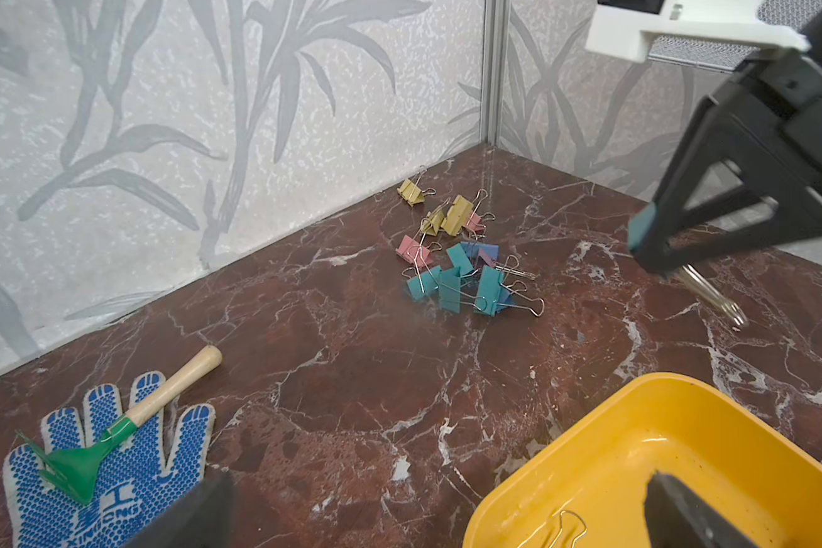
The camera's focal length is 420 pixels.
For alignment with the glove, would you move the gripper left or right?
A) right B) left
Answer: B
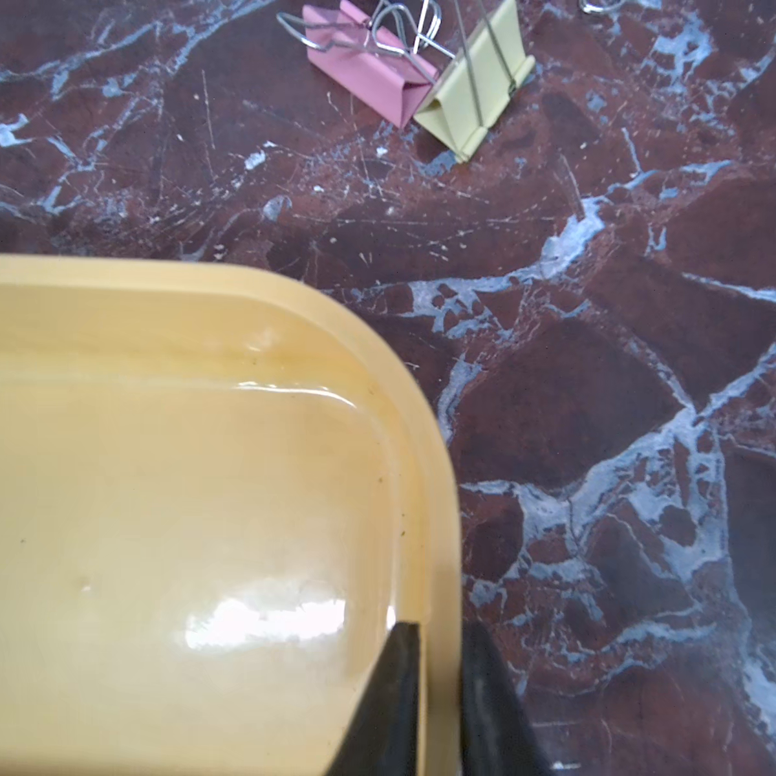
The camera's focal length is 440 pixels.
For alignment with the pink clip at (388, 85), would you move the gripper left or right?
A) left B) right
Answer: A
